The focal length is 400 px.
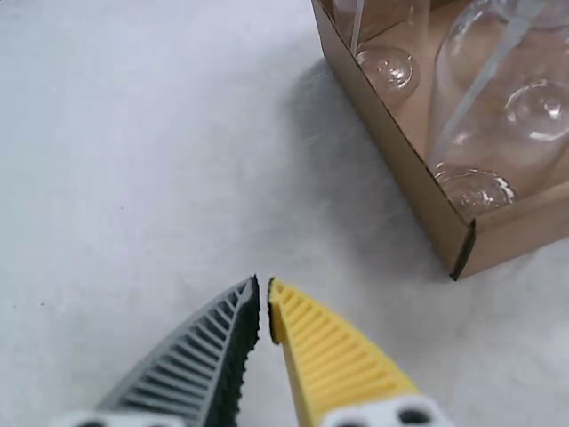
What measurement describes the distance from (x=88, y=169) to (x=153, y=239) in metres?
0.07

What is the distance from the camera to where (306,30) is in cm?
25.7

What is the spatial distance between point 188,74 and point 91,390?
190 mm

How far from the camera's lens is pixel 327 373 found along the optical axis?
92 mm

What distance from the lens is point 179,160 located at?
23.2 centimetres

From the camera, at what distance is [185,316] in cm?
19.2

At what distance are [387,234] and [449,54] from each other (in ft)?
0.34

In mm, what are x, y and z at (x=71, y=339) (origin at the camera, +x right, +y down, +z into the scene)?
(-106, 62, 198)

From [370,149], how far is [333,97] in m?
0.04

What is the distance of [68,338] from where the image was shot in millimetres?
199

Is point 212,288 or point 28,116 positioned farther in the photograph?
point 28,116

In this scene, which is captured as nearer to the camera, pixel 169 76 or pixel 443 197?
pixel 443 197

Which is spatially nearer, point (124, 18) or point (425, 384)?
point (425, 384)

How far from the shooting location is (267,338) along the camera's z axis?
0.18 m

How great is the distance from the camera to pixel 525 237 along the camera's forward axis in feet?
0.50

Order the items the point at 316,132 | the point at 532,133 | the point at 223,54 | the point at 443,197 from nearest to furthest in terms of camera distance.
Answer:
the point at 443,197 < the point at 532,133 < the point at 316,132 < the point at 223,54

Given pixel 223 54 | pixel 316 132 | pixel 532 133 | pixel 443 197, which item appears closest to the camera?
pixel 443 197

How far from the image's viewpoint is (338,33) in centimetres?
19.5

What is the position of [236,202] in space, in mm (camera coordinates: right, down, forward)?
(-26, -6, 212)

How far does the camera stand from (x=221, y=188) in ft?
0.71

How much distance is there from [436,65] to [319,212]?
0.10 m

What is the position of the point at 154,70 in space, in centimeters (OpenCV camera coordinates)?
(-8.9, -9.6, 27.0)

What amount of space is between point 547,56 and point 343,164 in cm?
11.4
